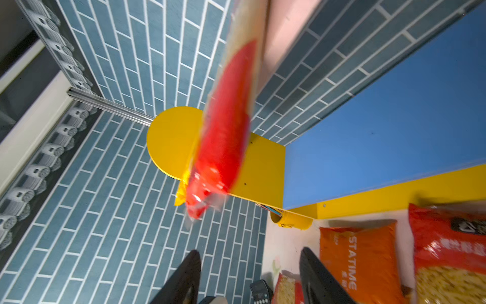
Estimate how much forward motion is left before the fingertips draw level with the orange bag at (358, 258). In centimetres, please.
16.5 centimetres
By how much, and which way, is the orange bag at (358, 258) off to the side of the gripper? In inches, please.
right by 9.1 inches
